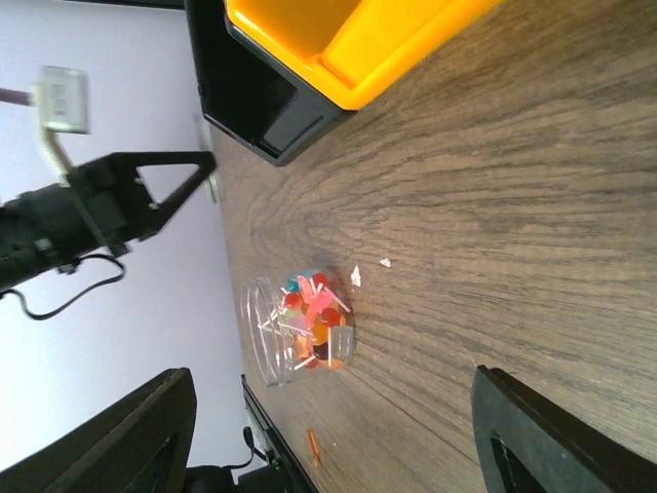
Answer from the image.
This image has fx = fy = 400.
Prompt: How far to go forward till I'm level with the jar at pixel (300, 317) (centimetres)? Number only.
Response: 17.7

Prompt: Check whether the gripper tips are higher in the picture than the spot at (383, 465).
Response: yes

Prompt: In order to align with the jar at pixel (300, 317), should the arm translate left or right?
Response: left

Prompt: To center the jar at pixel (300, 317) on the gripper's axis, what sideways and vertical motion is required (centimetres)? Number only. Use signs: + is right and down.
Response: -2.4, 10.3

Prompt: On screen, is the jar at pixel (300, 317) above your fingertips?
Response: yes

